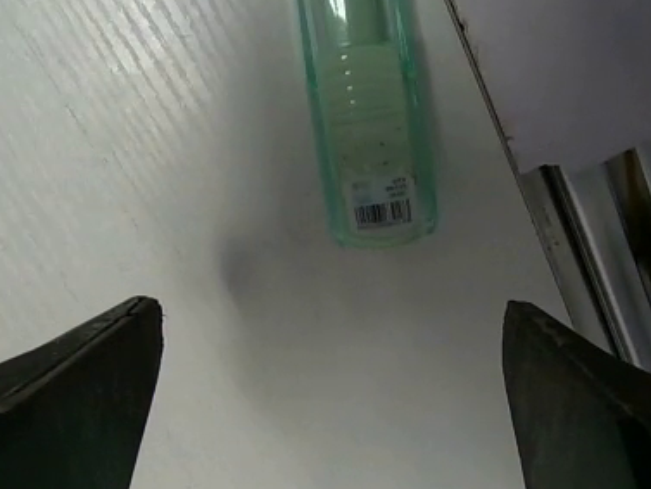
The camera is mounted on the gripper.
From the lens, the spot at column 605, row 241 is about 17.4cm away.
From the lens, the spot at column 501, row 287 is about 18.0cm away.
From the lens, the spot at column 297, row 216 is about 17.5cm away.
